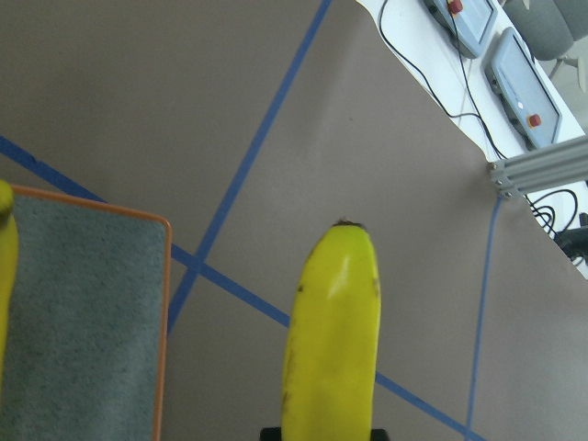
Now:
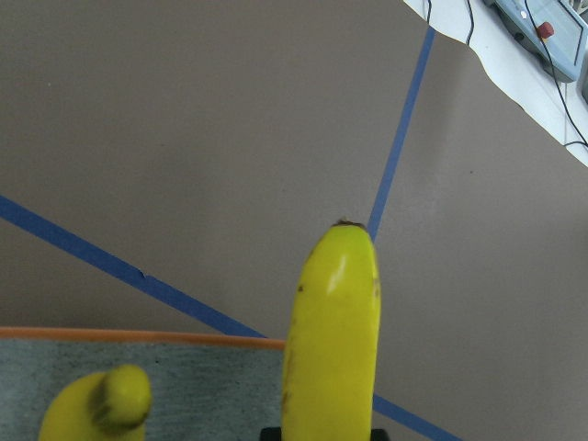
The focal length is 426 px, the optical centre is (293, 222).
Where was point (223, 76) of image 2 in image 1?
out of view
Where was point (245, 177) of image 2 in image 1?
[137, 92]
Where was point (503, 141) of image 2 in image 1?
[385, 96]
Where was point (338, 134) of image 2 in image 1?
[230, 68]
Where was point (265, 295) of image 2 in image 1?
[146, 192]
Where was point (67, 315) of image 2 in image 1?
out of view
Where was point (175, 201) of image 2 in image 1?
[68, 103]
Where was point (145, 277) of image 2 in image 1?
[37, 162]
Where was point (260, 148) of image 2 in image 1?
[154, 69]
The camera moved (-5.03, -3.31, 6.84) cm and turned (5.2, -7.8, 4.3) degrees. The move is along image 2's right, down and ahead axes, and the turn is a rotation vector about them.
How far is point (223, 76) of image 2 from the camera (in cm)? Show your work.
Match in image 1: out of view, so can't triangulate
Estimated depth ≈ 31.5 cm
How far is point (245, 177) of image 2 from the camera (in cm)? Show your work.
Match in image 1: (137, 92)
Lens distortion: small
With the camera's turn undone = (137, 92) rotated by (-5.2, 7.8, -4.3) degrees = (195, 147)
Shift in x = 195 - 245 = -50 px
Pixels from centre = 195 - 293 = -98 px
Depth = (focal length × move right - pixels from centre × move ahead) / shift = (426 × (-5.03) - (-98) × 6.84) / (-50) = (-2142.78 - (-670.32)) / (-50) = -1472.46 / (-50) = 29.4 cm
